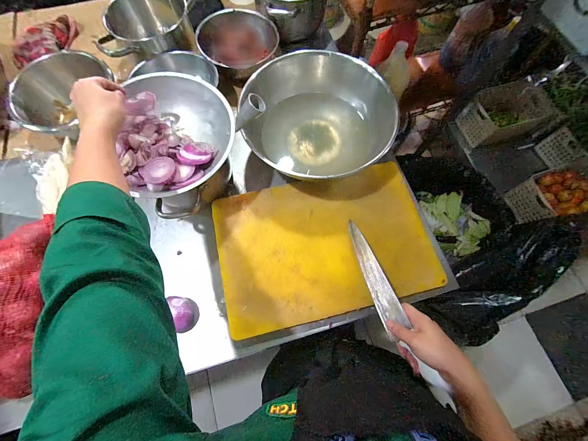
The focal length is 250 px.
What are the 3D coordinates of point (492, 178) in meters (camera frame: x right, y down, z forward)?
(0.782, -0.165, 0.993)

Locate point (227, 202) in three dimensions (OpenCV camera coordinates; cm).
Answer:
(-15.4, -4.2, 58.0)

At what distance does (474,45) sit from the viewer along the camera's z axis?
3.780 feet

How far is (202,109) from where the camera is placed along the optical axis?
0.519 metres

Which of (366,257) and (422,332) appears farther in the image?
(366,257)

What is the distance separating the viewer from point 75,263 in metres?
0.228

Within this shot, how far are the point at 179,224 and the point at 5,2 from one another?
8.017ft

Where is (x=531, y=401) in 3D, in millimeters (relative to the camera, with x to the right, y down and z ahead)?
(1278, 973, 1351)

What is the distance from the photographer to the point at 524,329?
1416mm

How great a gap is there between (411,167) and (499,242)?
1.566ft

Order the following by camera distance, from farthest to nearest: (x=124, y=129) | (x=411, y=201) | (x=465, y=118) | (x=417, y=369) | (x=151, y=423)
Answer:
(x=465, y=118) > (x=411, y=201) > (x=124, y=129) > (x=417, y=369) > (x=151, y=423)

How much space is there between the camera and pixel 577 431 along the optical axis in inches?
49.86

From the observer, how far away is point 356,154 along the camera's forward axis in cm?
60.1

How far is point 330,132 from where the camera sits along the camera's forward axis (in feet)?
2.142

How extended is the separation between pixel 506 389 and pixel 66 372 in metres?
2.006

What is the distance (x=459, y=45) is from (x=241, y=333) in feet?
5.152

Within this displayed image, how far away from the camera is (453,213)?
1053 millimetres

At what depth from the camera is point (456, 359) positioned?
359mm

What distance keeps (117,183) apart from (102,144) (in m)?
0.057

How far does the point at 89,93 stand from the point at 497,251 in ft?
4.087

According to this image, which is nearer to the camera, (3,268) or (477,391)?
(477,391)

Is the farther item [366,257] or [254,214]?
[254,214]

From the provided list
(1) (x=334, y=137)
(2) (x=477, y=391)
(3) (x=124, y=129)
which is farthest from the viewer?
(1) (x=334, y=137)
